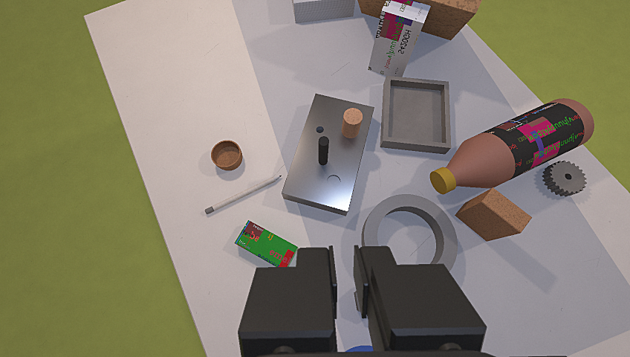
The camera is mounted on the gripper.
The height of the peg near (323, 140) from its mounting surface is 5.5 cm.
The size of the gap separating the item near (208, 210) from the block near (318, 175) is 1.2 cm.
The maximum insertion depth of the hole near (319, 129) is 0.9 cm.
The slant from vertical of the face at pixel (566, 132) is 64°.
